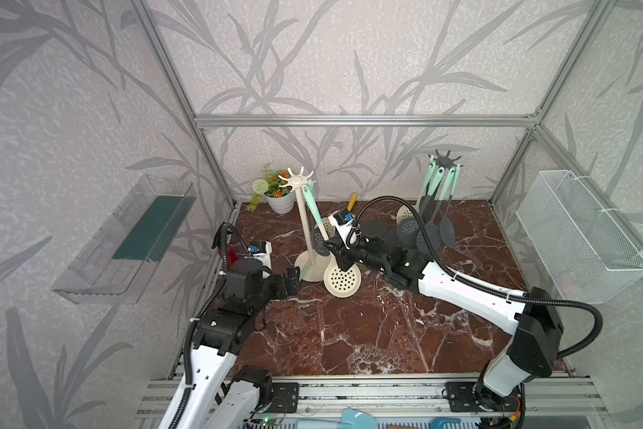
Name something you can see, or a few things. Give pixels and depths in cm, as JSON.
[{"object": "potted artificial plant", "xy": [279, 199], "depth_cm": 109.0}, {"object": "white wire mesh basket", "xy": [590, 253], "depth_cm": 63.0}, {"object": "dark grey utensil rack stand", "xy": [450, 162], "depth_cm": 77.5}]
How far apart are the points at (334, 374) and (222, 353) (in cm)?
42.8
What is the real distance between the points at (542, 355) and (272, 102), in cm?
97.2
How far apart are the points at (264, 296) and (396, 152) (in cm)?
75.7
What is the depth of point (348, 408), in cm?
73.5
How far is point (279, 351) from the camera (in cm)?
83.2
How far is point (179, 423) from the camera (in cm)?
40.2
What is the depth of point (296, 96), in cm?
91.7
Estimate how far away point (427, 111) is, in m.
0.964
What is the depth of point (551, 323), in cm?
46.1
